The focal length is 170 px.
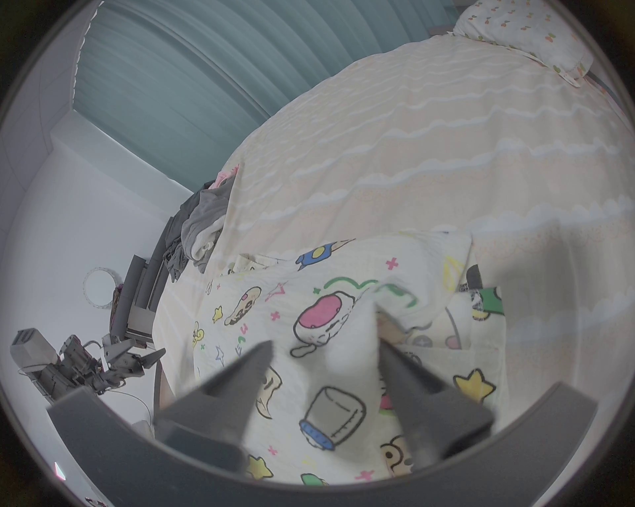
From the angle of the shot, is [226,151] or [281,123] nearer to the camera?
[281,123]

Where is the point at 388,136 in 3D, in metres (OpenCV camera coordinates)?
(0.095, -0.157, 0.193)

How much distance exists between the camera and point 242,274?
0.196 meters

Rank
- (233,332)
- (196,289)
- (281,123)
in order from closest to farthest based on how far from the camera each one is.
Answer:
(233,332), (196,289), (281,123)

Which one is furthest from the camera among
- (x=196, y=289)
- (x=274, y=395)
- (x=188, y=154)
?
(x=188, y=154)

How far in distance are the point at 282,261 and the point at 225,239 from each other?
0.632ft

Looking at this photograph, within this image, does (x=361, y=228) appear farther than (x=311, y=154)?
No

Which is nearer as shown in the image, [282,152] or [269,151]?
[282,152]

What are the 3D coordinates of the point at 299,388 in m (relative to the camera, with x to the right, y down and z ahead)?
(-0.011, 0.077, 0.083)

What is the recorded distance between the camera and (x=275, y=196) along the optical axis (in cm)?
29.7

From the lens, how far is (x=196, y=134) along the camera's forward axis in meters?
1.245

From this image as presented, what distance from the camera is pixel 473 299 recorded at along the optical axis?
7.3cm

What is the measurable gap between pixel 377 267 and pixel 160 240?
8.256ft

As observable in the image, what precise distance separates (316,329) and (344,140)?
0.279 m

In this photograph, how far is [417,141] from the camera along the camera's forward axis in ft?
0.530

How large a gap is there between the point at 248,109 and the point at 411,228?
162.0cm

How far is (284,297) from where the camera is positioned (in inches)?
4.91

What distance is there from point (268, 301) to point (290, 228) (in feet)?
0.393

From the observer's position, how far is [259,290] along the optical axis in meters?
0.162

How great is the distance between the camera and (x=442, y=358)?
6.8 centimetres

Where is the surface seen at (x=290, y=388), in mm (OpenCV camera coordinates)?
(-16, 80, 85)

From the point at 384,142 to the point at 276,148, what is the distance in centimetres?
37.7

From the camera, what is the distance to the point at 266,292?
15.0 cm
